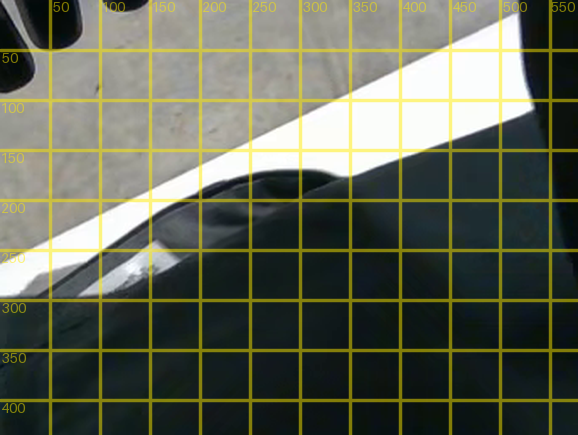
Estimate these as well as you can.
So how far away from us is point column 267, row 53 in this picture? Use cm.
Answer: 61.3
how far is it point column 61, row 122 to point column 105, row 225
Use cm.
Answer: 9.6
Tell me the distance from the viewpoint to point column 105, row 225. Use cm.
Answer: 56.8
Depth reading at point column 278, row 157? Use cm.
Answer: 56.0
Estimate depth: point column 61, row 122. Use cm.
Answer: 56.1
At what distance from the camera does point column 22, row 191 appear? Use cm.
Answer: 56.3
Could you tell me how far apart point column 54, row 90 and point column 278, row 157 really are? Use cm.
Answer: 19.8
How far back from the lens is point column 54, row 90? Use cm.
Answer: 55.3
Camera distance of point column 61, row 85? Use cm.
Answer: 55.3
